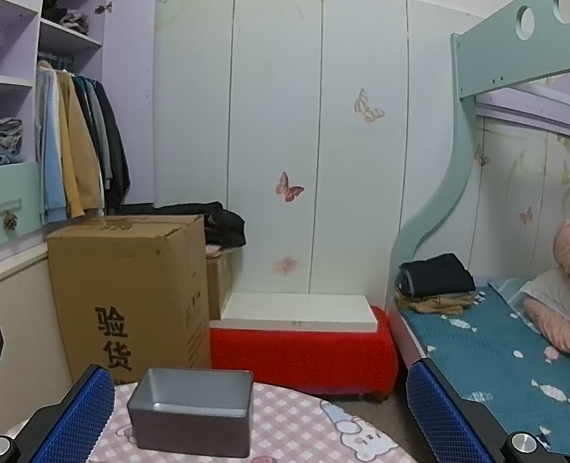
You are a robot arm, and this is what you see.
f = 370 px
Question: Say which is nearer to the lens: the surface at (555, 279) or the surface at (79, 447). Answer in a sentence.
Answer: Looking at the surface at (555, 279) and the surface at (79, 447), the camera sits closer to the surface at (79, 447).

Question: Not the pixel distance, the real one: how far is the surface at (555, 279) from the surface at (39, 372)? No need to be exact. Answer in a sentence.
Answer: Between the surface at (555, 279) and the surface at (39, 372), the distance is 200 centimeters.

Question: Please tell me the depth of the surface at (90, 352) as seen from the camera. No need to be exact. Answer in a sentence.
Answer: From the lens, the surface at (90, 352) is about 107 centimeters away.

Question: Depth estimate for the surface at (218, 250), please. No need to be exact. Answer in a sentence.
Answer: As far as I can tell, the surface at (218, 250) is 148 centimeters from the camera.

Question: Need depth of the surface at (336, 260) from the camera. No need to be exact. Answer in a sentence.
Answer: In this image, the depth of the surface at (336, 260) is roughly 175 centimeters.

